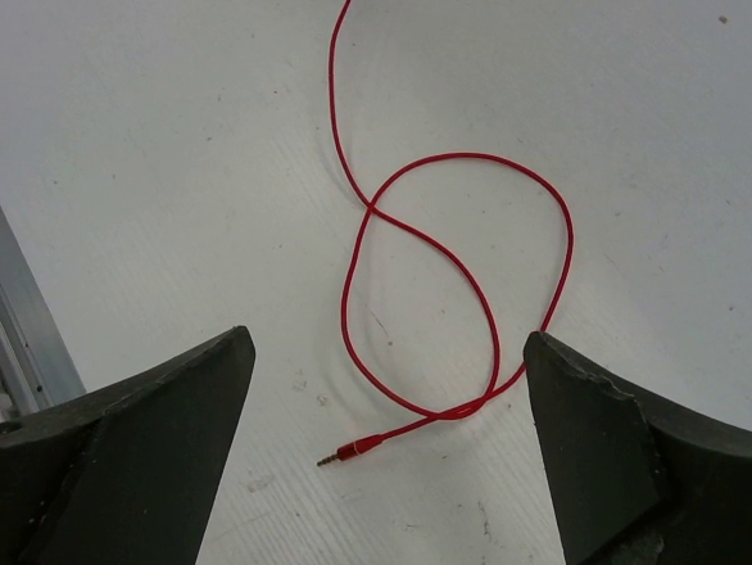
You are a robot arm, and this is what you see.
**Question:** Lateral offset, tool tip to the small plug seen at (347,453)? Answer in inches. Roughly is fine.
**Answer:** 1 left

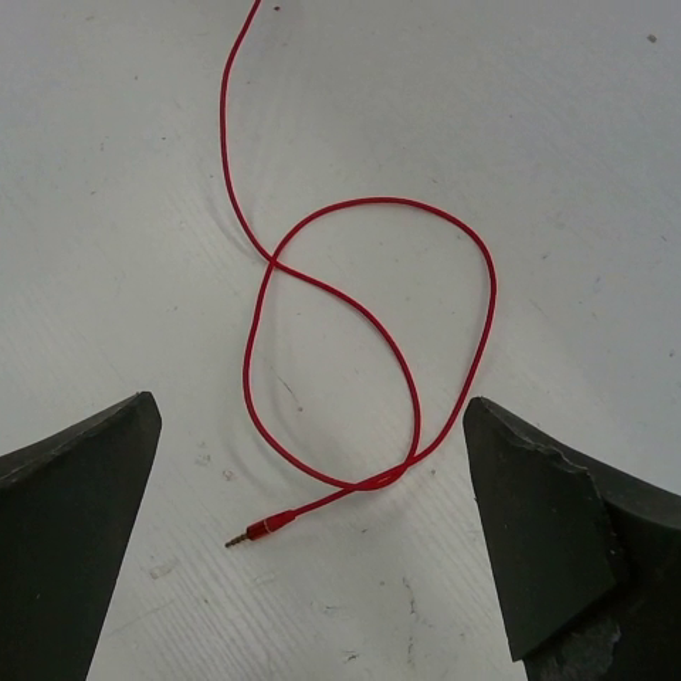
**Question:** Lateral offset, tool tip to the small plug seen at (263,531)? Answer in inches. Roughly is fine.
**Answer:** 1 left

